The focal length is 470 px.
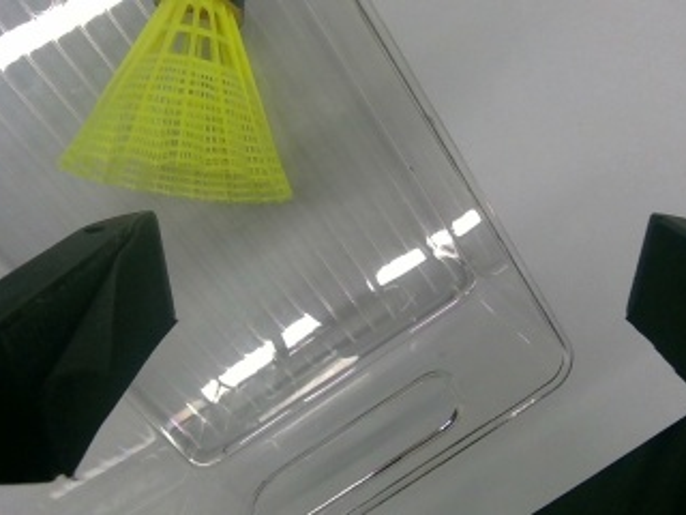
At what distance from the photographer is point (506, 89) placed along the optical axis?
181 millimetres

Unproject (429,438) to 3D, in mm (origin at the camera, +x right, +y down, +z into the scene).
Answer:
(42, 87, 221)

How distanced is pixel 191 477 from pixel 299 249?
117 mm

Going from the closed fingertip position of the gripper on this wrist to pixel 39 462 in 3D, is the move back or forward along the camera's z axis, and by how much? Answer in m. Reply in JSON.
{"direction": "back", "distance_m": 0.044}

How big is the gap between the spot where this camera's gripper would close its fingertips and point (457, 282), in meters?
0.102

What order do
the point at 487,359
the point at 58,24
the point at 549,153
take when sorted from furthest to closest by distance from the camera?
the point at 487,359
the point at 549,153
the point at 58,24

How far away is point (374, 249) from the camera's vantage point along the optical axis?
0.194 metres

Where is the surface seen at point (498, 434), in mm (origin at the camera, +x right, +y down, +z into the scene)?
(77, 87, 224)

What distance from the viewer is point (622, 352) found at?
0.217 meters

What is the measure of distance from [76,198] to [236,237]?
5.9cm

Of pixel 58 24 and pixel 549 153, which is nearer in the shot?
pixel 58 24

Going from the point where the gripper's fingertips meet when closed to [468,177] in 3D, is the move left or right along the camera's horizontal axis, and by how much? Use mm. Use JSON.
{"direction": "right", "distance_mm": 39}

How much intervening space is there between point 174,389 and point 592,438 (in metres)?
0.205

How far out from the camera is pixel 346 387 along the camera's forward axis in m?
0.210

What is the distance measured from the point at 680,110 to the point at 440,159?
0.354 ft

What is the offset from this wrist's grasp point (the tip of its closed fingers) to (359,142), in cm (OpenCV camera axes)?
(-0.7, -4.0, 7.5)

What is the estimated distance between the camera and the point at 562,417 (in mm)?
224

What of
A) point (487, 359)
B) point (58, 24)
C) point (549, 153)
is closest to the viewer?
point (58, 24)

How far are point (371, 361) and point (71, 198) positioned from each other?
135 millimetres

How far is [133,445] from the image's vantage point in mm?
210

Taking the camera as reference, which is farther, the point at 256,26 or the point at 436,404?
the point at 436,404

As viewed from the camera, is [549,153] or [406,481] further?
[406,481]

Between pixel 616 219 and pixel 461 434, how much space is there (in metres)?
0.124

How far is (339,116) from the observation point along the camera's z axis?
179 mm

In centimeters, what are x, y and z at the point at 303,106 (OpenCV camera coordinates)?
(-1.5, -5.7, 17.7)

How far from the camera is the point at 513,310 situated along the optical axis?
206 millimetres

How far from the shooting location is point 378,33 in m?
0.172
